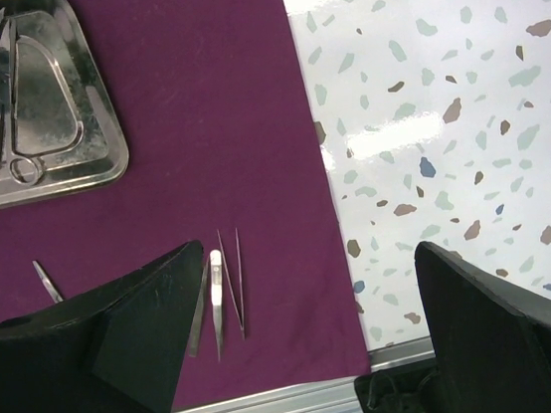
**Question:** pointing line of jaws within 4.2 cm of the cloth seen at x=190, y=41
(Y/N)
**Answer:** N

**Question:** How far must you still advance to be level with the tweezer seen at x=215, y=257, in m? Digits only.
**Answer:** 0.122

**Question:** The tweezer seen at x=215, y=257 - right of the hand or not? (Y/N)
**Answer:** N

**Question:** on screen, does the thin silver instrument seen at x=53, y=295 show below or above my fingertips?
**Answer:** below

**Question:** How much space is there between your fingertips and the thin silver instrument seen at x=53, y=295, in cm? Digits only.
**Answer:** 36.8

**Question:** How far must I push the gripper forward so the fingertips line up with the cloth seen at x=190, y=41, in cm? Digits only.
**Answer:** 21.2

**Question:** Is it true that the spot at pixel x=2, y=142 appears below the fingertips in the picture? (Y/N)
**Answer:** N

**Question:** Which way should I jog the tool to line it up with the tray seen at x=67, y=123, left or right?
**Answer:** left

